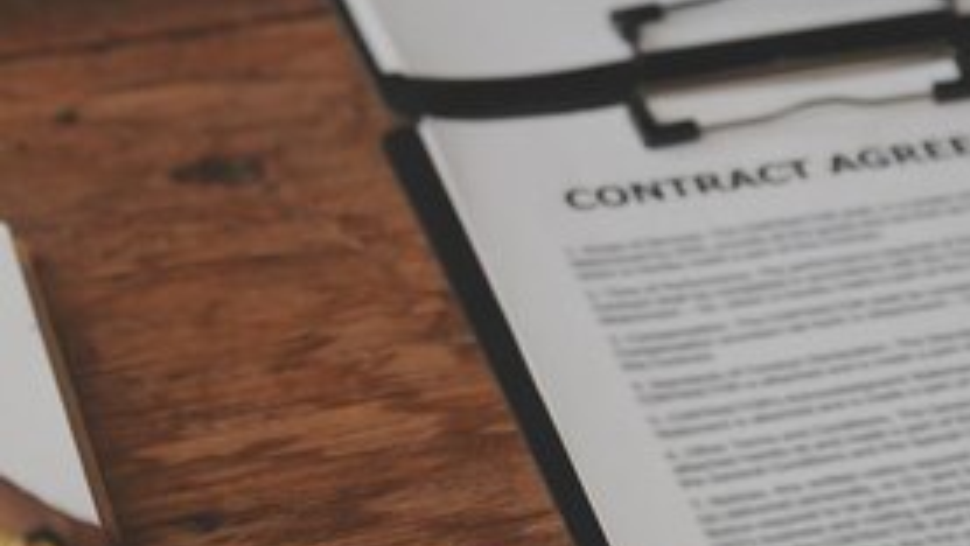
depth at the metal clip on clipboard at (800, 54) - 41 in
